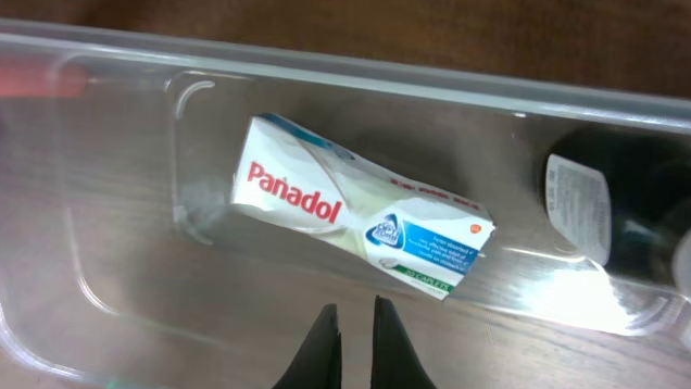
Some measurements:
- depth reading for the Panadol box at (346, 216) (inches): 6.5
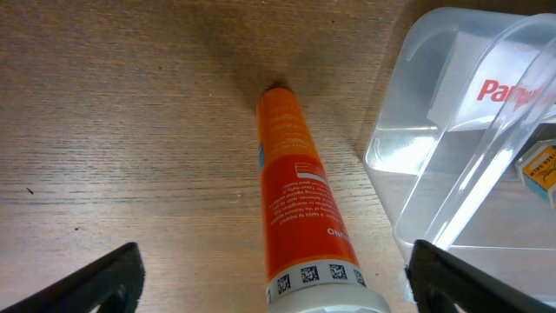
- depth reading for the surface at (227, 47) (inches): 6.3
